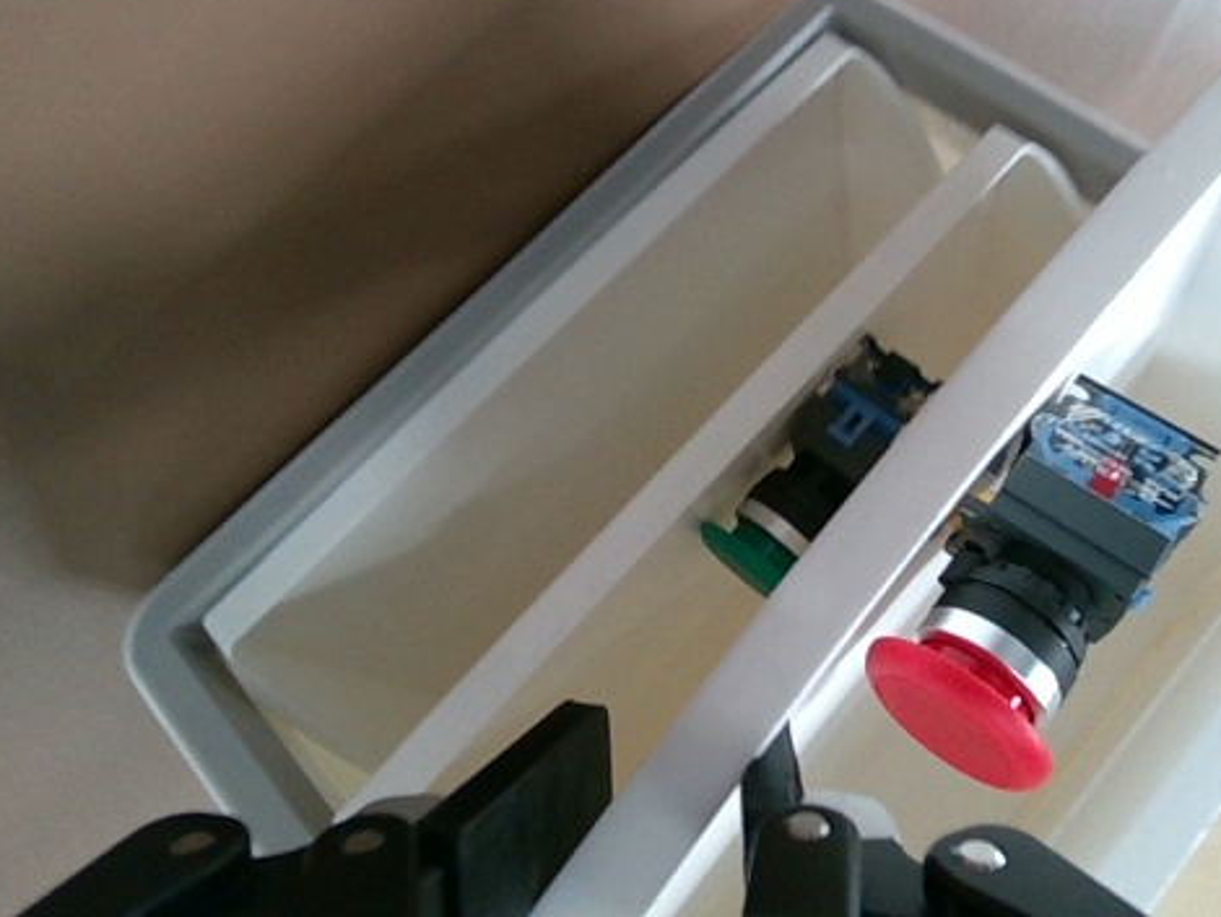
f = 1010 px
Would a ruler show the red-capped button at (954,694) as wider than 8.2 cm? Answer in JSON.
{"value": false}
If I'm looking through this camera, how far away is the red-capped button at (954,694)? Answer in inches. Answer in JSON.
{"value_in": 6.5}
